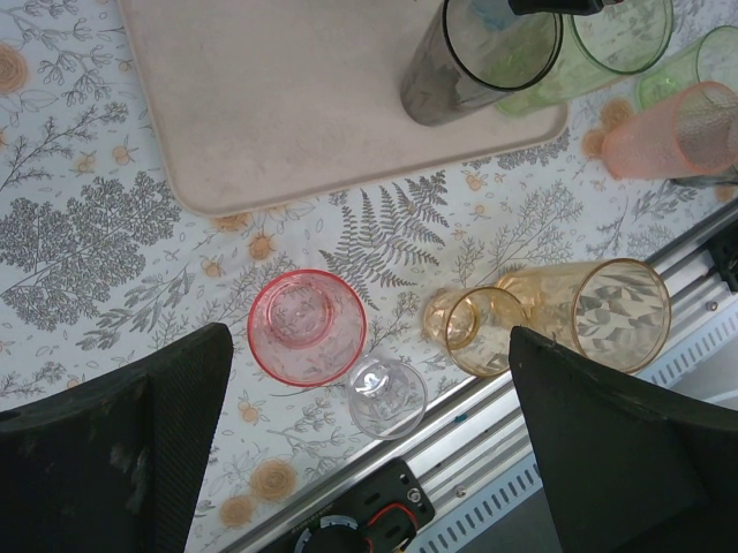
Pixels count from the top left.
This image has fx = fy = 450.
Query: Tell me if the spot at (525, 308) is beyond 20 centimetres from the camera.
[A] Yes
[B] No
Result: A
